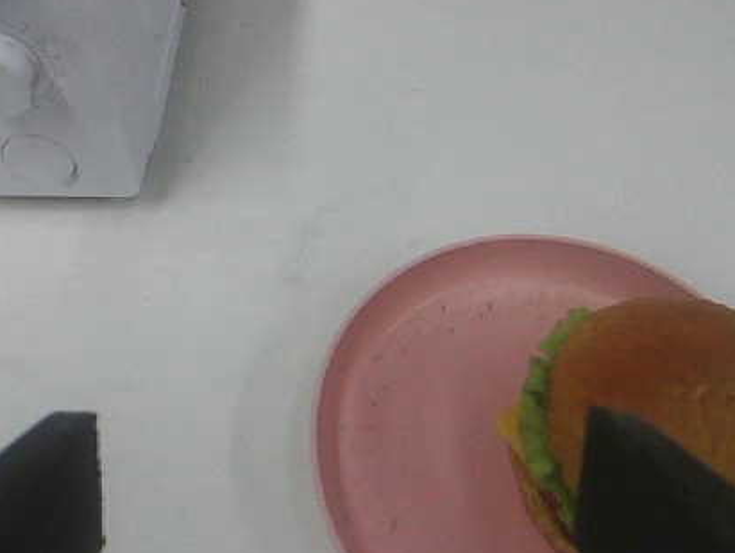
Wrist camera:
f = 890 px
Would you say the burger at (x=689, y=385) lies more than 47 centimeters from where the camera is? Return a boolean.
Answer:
False
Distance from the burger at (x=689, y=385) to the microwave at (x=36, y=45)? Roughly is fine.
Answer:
30 centimeters
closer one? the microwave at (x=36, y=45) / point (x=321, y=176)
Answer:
The microwave at (x=36, y=45)
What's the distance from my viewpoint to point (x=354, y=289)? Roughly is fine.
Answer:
46 centimeters
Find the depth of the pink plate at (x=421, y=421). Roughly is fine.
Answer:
42 centimeters
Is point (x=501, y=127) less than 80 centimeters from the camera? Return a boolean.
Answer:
True
